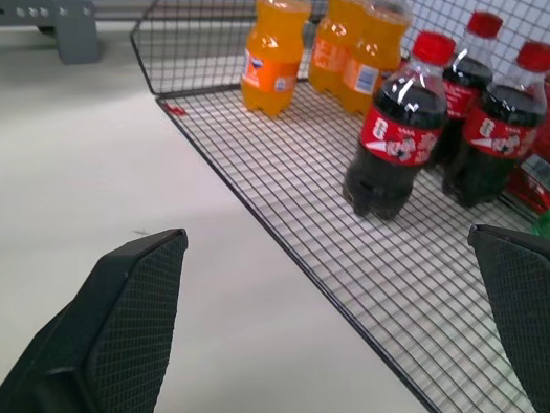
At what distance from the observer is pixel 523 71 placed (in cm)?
35.4

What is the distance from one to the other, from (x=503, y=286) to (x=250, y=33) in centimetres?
41.6

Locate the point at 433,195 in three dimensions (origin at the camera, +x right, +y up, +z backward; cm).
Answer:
(16.9, 1.2, -43.1)

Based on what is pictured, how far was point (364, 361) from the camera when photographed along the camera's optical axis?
0.863 feet

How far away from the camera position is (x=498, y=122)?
360 mm

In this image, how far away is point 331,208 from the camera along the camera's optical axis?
1.244 ft

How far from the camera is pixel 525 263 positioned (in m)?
0.077

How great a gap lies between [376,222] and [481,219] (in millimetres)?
123

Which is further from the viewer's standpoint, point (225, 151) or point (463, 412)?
point (225, 151)

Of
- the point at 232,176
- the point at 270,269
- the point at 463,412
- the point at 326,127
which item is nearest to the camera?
the point at 463,412

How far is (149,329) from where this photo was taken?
0.077m

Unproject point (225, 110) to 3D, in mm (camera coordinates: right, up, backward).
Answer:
(-56, 110, -477)

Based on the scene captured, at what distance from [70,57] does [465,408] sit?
1.689 ft

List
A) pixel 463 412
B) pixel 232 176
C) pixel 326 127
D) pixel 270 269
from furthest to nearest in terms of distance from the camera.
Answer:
1. pixel 326 127
2. pixel 232 176
3. pixel 270 269
4. pixel 463 412

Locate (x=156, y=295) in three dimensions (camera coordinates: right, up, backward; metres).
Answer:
(-0.023, -0.017, -0.081)

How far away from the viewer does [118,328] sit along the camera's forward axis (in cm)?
6.6

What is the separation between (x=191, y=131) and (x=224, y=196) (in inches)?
4.13

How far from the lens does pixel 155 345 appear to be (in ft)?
0.259

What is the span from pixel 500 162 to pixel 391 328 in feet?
0.681

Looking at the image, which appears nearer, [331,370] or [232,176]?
[331,370]

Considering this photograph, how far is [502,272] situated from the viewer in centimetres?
8.6

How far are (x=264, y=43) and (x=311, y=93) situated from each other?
13.5 cm

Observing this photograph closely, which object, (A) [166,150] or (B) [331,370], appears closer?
(B) [331,370]
